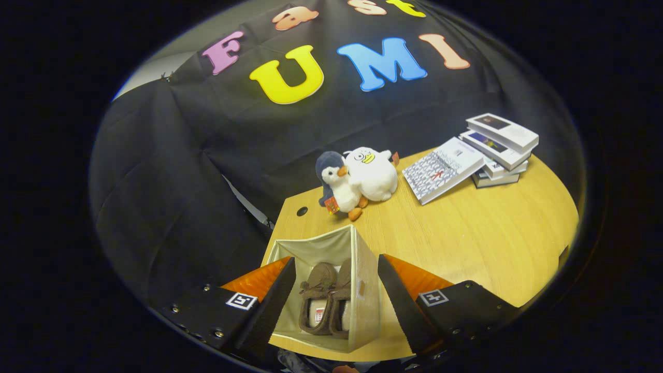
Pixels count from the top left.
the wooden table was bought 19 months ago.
Operator: Relative to the camera, is the beige storage box near [365, 290] nearer than the spot at pixel [463, 195]? (yes/no)
Robot: yes
Operator: How far into the scene is the spot at pixel [401, 95], counting from the camera?
Robot: 59.5 centimeters
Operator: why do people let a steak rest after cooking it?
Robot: resting helps the meat hold on to its juices when you cut it.
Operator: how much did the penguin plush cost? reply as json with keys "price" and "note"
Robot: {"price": null, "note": "can't tell the price from the photo"}
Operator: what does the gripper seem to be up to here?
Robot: it seems to be handling a pair of shoes in a box, either packing them or taking them out.
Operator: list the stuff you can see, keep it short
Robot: plush toys, books, brown shoes, open box, table, colorful letters, black cloth, gripper
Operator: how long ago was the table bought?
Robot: the table was bought 19 months ago.
